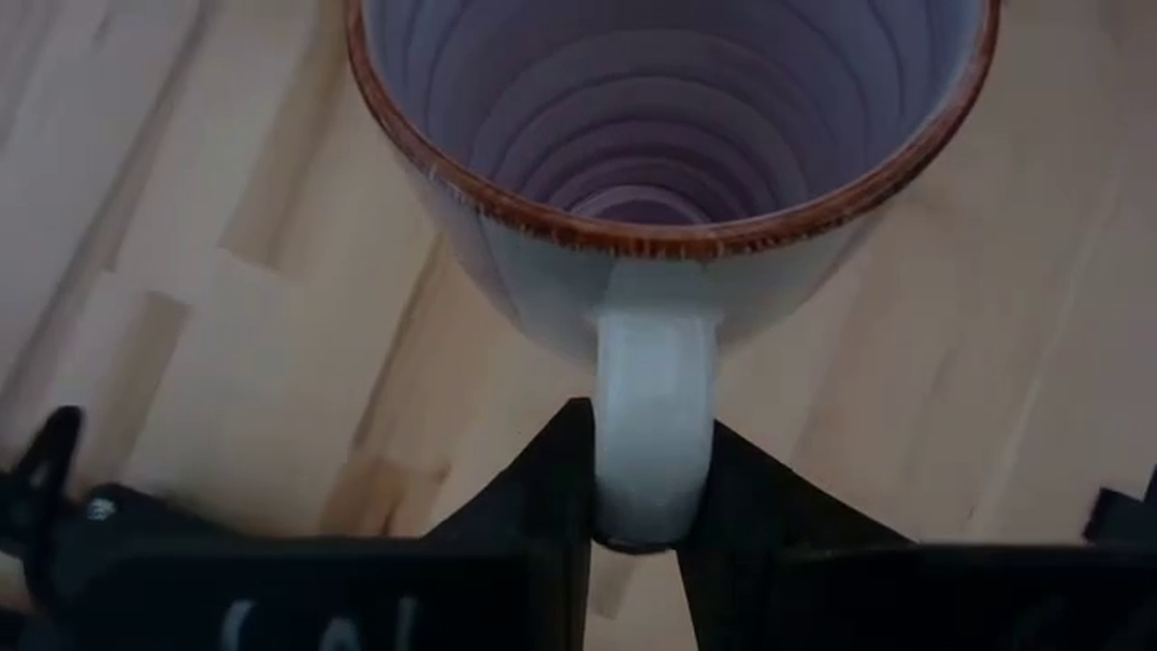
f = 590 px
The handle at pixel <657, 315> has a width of 1.6 centimeters.
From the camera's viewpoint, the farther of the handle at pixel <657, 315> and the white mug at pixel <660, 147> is the white mug.
